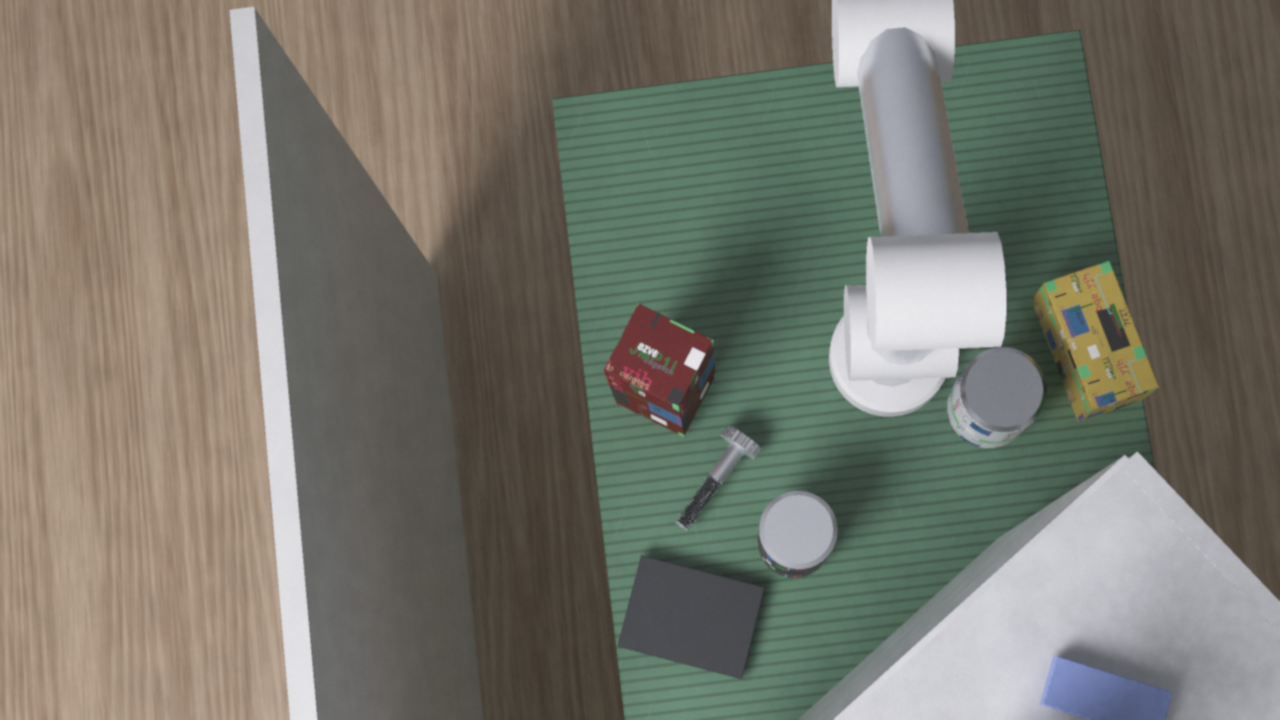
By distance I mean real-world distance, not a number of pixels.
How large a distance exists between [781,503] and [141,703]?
3.724 feet

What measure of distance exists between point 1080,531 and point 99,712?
5.297 ft

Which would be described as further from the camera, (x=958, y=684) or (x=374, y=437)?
(x=374, y=437)

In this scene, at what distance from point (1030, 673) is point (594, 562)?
4.314 ft

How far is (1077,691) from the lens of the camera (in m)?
1.136

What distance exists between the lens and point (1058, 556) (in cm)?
116.6

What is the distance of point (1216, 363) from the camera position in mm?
2442

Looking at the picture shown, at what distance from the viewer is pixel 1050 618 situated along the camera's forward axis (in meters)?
1.160

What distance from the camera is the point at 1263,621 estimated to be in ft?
3.784

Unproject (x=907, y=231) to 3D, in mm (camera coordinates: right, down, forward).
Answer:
(190, -91, 1372)

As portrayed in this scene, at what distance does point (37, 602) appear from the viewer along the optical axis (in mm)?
2460

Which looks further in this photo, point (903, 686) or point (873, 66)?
point (873, 66)

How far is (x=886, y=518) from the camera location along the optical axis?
68.88 inches

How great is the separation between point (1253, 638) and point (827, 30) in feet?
4.992

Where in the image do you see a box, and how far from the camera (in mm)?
(1094, 341), 1692 mm

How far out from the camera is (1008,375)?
65.22 inches

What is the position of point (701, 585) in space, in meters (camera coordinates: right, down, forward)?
(0.055, 0.201, 1.727)
